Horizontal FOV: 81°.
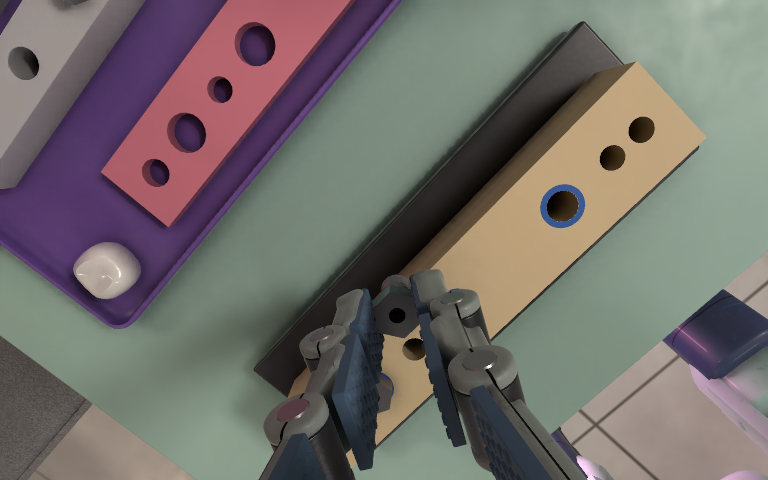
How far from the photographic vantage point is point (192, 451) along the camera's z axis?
0.318 metres

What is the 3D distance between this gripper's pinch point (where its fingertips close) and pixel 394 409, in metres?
0.094

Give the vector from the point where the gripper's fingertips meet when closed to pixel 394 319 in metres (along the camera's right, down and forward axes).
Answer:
(-0.001, -0.001, 0.017)

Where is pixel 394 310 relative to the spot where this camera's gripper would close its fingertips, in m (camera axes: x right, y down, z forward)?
(0.000, -0.003, 0.026)

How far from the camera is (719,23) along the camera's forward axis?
24.6cm

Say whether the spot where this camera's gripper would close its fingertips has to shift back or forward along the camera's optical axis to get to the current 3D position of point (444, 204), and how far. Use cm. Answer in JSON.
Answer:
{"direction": "forward", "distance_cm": 9.1}

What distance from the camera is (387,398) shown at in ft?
0.754

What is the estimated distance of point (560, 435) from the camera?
0.566 m

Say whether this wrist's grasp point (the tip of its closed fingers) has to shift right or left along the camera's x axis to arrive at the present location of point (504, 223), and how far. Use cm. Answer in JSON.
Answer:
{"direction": "right", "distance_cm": 5.3}

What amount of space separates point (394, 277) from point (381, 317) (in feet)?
0.092

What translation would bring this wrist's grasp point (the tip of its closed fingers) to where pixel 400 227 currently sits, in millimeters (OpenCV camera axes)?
(5, -40, 94)

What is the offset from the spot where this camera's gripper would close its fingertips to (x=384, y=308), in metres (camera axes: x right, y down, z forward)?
(-0.005, -0.006, 0.013)

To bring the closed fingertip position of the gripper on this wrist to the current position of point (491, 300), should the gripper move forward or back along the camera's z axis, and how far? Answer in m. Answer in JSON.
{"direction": "forward", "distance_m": 0.058}

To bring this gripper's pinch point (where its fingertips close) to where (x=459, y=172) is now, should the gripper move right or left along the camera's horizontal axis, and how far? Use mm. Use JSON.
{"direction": "right", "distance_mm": 37}

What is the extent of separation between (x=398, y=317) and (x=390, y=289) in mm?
14

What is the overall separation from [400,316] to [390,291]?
0.047 feet

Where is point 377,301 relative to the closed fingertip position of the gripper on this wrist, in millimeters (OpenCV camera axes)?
(-7, -8, 15)

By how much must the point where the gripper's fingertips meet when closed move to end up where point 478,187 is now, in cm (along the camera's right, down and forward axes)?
(4.8, -6.2, 8.8)

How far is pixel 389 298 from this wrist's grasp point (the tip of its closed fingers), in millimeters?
16

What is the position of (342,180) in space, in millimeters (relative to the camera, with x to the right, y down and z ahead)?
(-25, -36, 271)
